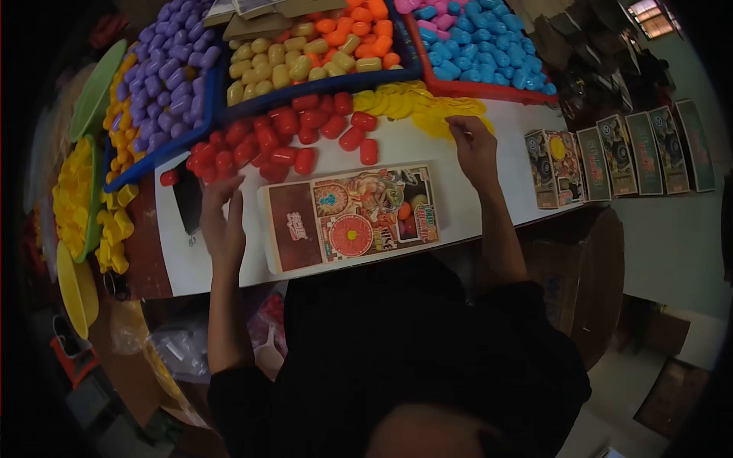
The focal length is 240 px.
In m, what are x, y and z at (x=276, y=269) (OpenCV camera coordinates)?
(-0.147, 0.058, 0.301)

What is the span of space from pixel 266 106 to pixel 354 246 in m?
0.281

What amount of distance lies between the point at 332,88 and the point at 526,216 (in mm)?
481

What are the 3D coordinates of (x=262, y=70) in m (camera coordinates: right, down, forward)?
(-0.195, -0.256, 0.279)

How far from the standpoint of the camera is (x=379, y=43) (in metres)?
0.346

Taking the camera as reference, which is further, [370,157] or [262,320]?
[262,320]

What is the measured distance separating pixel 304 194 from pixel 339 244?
0.088 metres

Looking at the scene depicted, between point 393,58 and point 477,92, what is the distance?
0.181m

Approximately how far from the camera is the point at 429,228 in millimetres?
358

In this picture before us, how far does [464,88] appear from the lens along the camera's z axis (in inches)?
14.85

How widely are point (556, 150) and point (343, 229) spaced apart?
477 millimetres

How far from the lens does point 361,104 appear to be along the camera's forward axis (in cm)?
38.1

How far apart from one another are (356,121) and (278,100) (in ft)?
0.475

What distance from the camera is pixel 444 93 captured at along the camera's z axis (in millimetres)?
388

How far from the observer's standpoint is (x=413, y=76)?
1.183ft

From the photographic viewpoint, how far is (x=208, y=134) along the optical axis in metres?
0.301

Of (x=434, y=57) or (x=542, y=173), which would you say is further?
(x=542, y=173)

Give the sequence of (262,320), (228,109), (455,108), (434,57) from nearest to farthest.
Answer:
(228,109) < (434,57) < (455,108) < (262,320)

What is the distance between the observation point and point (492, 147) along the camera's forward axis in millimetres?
308

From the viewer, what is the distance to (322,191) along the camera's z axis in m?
0.330

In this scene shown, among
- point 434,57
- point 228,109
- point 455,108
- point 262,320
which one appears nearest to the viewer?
point 228,109

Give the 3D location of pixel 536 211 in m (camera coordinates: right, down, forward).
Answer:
(0.361, -0.040, 0.466)
